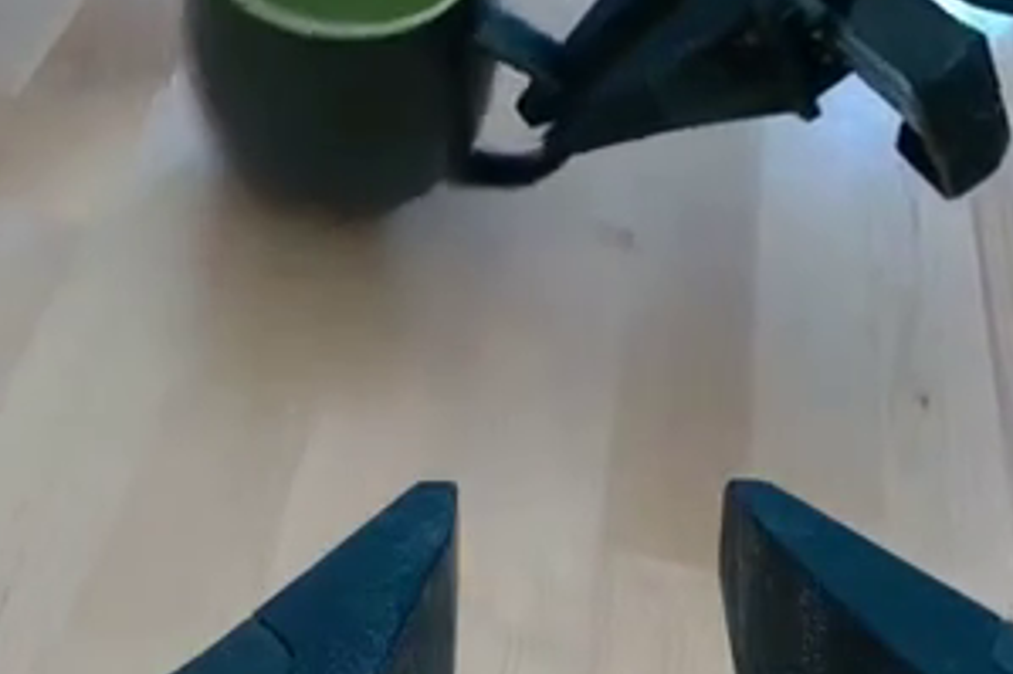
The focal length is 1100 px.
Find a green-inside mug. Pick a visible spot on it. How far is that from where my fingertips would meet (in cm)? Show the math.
Where the fingertips would meet: pixel (585, 521), depth ~ 11.0 cm
Green-inside mug: pixel (343, 69), depth ~ 31.5 cm
Forward = object depth - fingertip depth = 31.5 - 11.0 = 20.5 cm
Right of the fingertips ~ -5.0 cm
Down from the fingertips ~ -9.4 cm
Total distance = sqrt(forward**2 + right**2 + down**2) = sqrt(20.5**2 + (-5.0)**2 + (-9.4)**2) = 23.1 cm
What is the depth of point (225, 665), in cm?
6.7
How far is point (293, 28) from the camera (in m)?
0.305
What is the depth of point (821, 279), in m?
0.420
